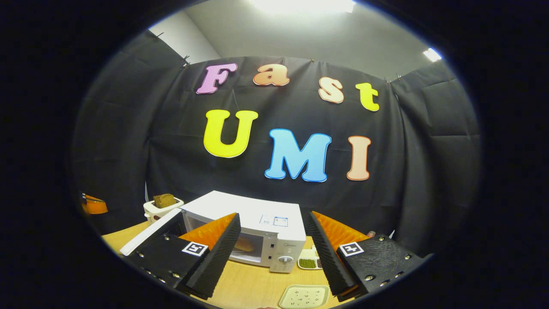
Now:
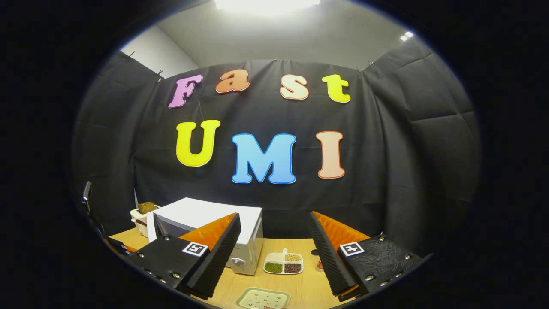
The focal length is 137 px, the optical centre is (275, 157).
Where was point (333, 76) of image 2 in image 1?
[365, 84]
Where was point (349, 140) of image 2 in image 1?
[376, 147]
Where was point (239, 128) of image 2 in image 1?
[276, 123]
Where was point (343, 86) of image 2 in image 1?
[373, 95]
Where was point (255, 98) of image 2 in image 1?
[293, 95]
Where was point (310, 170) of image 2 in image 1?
[340, 171]
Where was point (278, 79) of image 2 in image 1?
[316, 79]
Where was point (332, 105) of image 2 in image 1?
[363, 112]
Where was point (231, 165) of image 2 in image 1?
[265, 160]
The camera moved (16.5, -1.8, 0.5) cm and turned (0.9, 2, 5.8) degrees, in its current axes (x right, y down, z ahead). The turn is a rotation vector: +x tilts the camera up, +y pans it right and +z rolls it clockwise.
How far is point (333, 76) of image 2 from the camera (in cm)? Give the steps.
In image 1: (365, 84)
Lens distortion: too large to triangulate
Estimated depth ≈ 71.8 cm
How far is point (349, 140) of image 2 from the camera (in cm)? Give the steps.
In image 1: (376, 147)
Lens distortion: too large to triangulate
Estimated depth ≈ 70.2 cm
